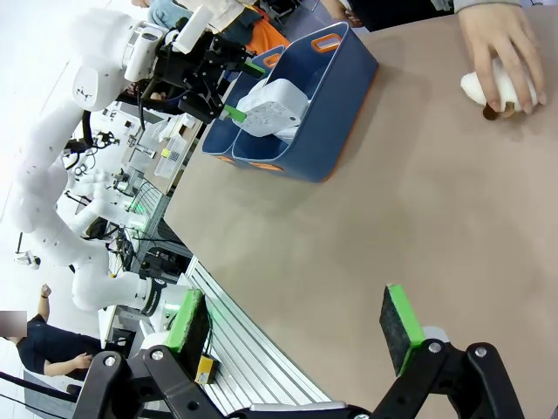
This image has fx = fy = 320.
Of pixel (x=238, y=178) and pixel (x=400, y=161), the one in front from the camera's view is pixel (x=400, y=161).
The camera's distance to pixel (x=266, y=335) comes out to 443 mm.
Judging by eye, pixel (x=13, y=282) is 2862 mm from the camera.
From the lens, pixel (x=298, y=155) is about 436 mm away.
The distance of pixel (x=260, y=250) from pixel (x=266, y=335) is about 152 mm.
Looking through the camera, pixel (x=265, y=146) is about 614 mm away.
From the viewpoint of this photo, pixel (x=260, y=250) is 539 mm away.
